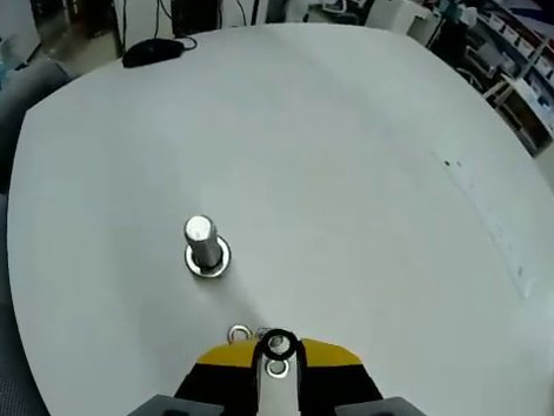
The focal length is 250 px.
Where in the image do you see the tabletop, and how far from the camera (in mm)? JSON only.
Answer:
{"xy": [347, 162], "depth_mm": 272}

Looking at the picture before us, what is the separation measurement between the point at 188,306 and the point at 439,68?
2.929 ft

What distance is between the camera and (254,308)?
0.182m

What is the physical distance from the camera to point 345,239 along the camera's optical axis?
22.4cm

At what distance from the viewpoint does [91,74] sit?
1.047 feet

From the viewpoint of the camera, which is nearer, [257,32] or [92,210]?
[92,210]

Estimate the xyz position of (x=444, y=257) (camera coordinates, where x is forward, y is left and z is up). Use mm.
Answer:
(232, -190, -52)

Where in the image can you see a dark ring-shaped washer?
[279,341]

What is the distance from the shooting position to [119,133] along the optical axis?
251 mm

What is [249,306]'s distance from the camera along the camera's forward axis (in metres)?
0.183

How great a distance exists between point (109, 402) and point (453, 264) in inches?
14.69

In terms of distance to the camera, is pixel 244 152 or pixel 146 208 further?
pixel 244 152

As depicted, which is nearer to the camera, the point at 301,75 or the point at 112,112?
the point at 112,112

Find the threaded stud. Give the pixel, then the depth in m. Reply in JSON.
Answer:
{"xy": [201, 241], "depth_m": 0.137}

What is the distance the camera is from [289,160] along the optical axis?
26.0cm

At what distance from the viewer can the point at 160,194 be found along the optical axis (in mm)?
219

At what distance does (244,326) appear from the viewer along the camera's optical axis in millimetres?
174

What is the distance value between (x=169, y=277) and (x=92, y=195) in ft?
0.427

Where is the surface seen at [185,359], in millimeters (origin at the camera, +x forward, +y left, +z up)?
(154, 70, -114)

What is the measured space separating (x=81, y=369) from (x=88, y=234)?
0.128m
